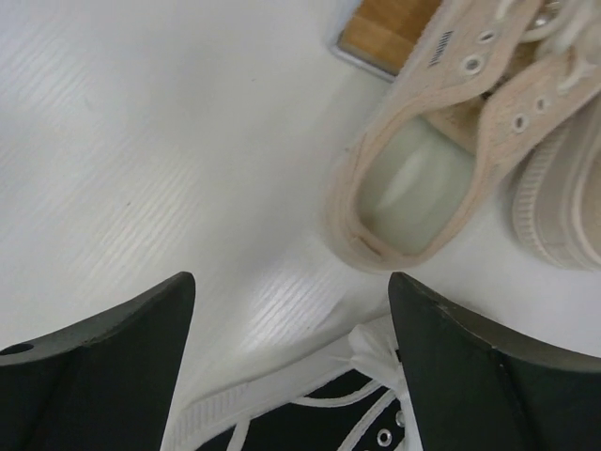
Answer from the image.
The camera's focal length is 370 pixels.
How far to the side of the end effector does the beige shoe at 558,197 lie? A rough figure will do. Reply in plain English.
The side offset from the fingertips to the beige shoe at 558,197 works out to 6 in right.
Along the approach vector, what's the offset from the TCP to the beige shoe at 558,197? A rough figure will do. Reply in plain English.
The axial distance from the jaws to the beige shoe at 558,197 is 3 in.
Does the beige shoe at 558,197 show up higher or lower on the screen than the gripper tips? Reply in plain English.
In the picture, the beige shoe at 558,197 appears higher than the gripper tips.
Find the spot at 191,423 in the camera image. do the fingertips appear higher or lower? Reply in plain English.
In the camera image, the fingertips appear higher than the spot at 191,423.
